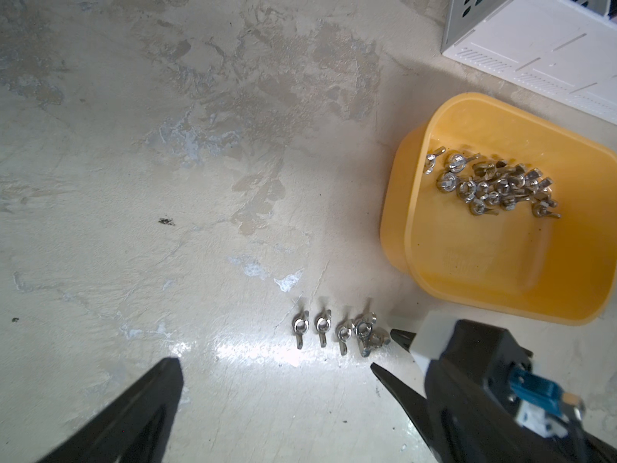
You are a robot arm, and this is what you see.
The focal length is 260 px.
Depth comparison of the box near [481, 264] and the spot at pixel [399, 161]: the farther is the box near [481, 264].
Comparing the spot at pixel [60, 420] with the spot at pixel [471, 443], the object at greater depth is the spot at pixel [60, 420].
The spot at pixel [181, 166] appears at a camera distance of 23 centimeters.
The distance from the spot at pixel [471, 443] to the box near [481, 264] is 27 centimeters.
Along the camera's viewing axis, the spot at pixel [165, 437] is 8 centimeters out.
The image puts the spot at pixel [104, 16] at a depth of 21 centimeters.
